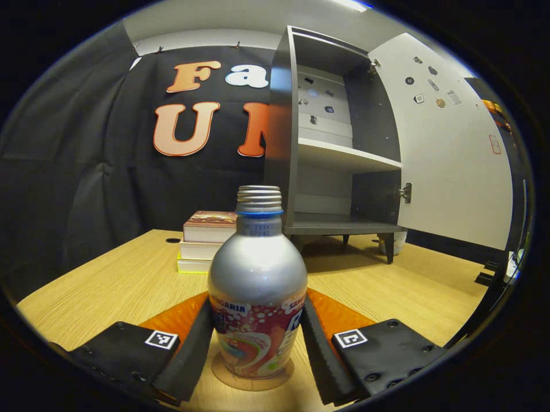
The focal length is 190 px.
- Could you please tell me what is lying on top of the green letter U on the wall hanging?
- The letter U is orange-red with a pale outline rather than green, and nothing is lying on it.
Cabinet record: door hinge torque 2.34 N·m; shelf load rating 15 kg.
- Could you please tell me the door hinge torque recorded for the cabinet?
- 2.34 N·m
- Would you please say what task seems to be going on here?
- The gripper seems to be grasping, or about to grasp, the item standing between its fingers on the table.
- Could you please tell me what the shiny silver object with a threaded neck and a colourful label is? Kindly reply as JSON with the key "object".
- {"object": "bottle"}
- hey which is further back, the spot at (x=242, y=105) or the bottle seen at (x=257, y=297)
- The spot at (x=242, y=105) is the farther one.
